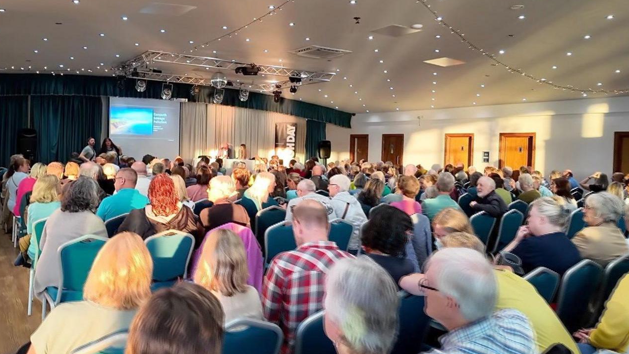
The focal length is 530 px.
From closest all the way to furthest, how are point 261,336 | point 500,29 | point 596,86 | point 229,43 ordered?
point 261,336 < point 500,29 < point 229,43 < point 596,86

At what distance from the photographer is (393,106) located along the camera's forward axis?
2087 cm

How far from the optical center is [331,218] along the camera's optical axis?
504 centimetres

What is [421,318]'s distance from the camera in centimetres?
250

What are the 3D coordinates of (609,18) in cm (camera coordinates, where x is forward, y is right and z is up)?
(860, 488, 262)

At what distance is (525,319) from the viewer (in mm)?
1739

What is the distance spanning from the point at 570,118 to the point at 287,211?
14669 mm

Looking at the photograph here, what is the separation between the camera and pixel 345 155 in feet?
81.4

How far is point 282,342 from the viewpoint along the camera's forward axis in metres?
2.17

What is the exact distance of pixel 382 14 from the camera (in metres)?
8.74

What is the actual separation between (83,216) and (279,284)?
6.92 feet

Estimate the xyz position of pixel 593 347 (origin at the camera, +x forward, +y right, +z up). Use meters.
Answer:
(2.53, 1.36, -0.83)

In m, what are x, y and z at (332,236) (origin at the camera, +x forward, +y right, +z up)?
(4.68, 0.16, -0.52)

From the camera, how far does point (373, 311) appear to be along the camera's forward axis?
1.54 metres

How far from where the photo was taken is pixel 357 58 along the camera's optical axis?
492 inches

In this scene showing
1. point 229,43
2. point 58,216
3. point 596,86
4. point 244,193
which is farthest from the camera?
point 596,86

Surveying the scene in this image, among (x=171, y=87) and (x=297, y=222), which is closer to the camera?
(x=297, y=222)

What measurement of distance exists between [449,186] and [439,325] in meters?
3.38

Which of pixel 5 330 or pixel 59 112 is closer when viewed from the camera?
pixel 5 330

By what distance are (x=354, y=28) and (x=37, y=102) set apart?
36.3ft

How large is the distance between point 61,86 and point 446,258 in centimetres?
1628

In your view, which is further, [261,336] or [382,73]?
[382,73]

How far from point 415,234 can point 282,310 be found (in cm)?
228
